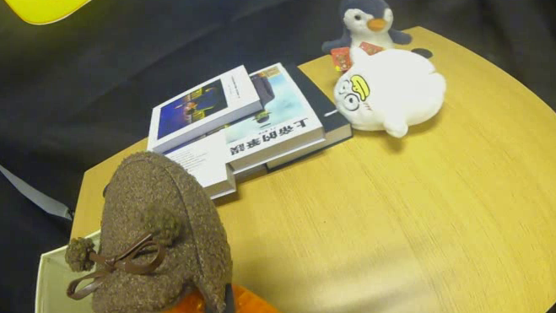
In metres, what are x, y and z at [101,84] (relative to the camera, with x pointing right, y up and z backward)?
(-0.452, 0.234, -0.605)

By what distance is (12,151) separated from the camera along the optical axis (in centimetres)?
58.9

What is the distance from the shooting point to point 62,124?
0.622 m

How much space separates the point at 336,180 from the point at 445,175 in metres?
0.180

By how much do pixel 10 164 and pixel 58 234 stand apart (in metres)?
0.351

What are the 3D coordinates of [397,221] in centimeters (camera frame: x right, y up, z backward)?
(17.0, -9.7, -35.0)

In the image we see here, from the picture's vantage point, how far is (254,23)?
63.6cm

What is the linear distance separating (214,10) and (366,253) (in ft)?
2.180

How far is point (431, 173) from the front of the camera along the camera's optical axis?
383 mm

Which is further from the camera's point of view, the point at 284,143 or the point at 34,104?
the point at 34,104

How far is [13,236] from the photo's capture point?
53.4 centimetres

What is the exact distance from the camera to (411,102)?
0.393 metres

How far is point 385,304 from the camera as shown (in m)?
0.277

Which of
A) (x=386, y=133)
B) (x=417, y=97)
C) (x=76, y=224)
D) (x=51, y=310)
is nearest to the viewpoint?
(x=51, y=310)

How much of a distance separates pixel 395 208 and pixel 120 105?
0.711 metres

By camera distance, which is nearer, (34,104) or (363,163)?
(363,163)

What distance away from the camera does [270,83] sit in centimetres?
54.3
